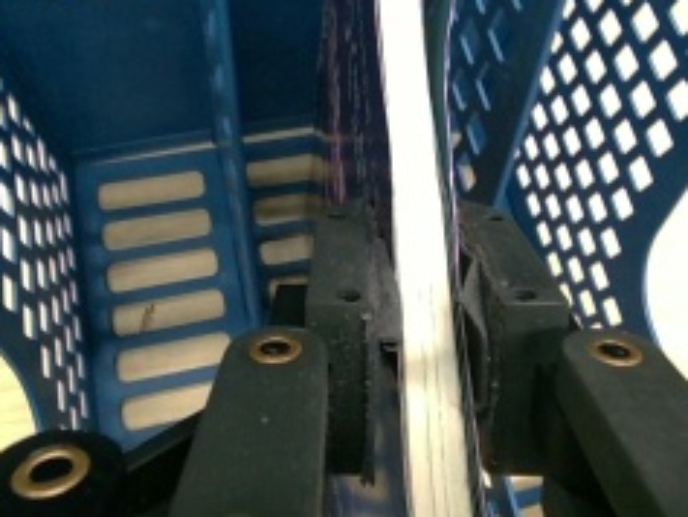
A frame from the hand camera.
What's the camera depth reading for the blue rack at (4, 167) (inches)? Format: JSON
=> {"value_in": 9.2}
